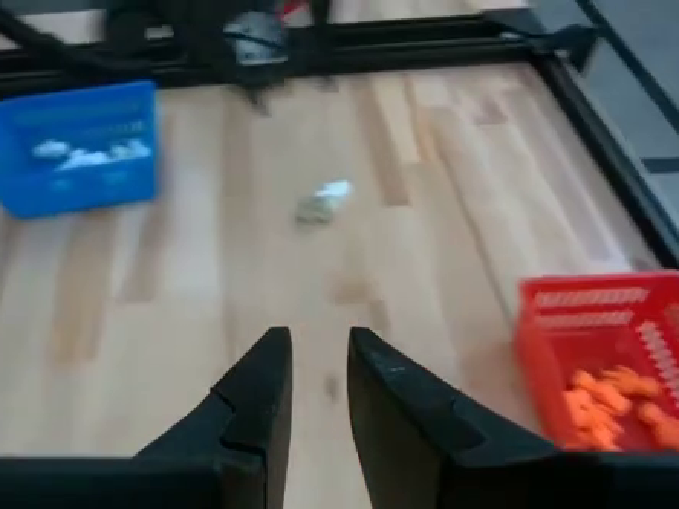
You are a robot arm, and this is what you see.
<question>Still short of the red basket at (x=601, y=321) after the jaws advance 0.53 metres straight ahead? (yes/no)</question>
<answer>no</answer>
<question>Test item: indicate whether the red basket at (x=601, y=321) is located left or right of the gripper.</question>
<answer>right</answer>
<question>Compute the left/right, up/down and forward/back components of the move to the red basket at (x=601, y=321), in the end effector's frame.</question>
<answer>right: 0.220 metres, down: 0.103 metres, forward: 0.226 metres</answer>
